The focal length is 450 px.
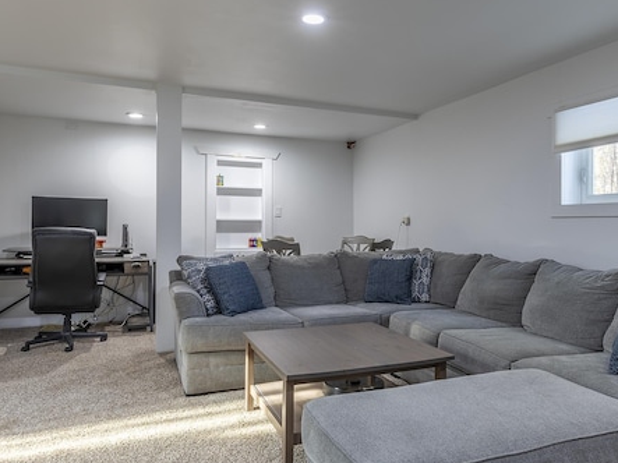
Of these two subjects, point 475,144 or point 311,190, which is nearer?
point 475,144

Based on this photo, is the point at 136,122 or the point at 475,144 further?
the point at 136,122

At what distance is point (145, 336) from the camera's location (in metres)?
4.32

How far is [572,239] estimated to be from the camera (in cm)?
327

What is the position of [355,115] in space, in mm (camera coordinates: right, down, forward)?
(470, -1204, 4773)

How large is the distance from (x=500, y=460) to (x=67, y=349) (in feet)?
12.1

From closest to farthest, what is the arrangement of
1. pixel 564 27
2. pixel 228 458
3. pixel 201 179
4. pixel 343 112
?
pixel 228 458 → pixel 564 27 → pixel 343 112 → pixel 201 179

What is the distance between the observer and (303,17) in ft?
8.84

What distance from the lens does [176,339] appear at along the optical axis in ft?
10.9

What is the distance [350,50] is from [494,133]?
1547mm

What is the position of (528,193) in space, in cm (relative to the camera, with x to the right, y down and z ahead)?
(171, -29, 363)

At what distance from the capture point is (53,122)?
4871 mm

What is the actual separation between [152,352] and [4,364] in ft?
3.68

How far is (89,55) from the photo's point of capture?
3197mm

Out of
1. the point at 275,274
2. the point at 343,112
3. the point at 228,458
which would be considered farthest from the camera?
the point at 343,112

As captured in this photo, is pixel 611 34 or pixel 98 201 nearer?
pixel 611 34

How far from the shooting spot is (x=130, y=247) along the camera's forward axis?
508cm

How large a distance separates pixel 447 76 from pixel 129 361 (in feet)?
11.3

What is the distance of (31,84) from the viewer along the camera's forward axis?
12.1 feet

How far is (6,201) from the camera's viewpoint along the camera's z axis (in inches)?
184

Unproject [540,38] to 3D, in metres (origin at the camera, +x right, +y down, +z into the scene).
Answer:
(1.46, -1.22, 2.99)

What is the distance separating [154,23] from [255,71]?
1.03m

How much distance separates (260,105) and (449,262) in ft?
7.54
